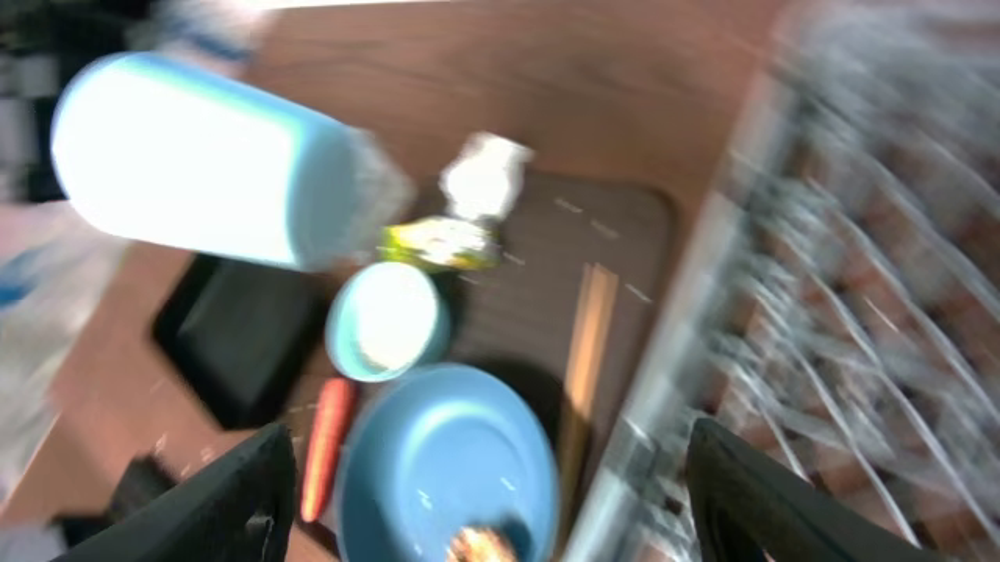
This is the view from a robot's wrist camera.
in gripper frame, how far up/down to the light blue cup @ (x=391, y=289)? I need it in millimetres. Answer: Shift 159 millimetres down.
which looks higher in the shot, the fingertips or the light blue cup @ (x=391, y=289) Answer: In the shot, the light blue cup @ (x=391, y=289) appears higher than the fingertips.
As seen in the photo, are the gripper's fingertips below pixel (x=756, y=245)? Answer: Yes.
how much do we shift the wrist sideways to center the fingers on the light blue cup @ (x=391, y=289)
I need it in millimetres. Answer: 111 millimetres left, more or less.
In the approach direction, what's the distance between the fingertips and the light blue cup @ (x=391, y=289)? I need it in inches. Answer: Estimated 15.9 inches.
